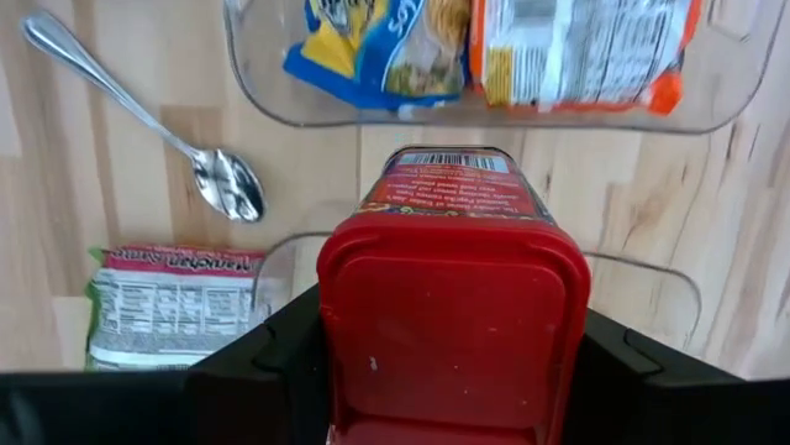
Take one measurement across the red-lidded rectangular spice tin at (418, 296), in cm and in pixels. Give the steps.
Physical size ~ 4.6 cm
Edges: (321, 296), (588, 296)
Size in the image = 588 - 321 = 267 px
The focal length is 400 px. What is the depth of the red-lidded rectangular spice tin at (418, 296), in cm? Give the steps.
Depth = focal length * physical size / size in the image = 400 * 4.6 / 267 = 6.9 cm
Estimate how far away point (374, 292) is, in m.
0.071
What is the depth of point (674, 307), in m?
0.362
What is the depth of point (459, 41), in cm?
22.4
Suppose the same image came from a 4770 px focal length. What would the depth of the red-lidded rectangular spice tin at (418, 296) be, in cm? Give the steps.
Depth = focal length * physical size / size in the image = 4770 * 4.6 / 267 = 82.2 cm
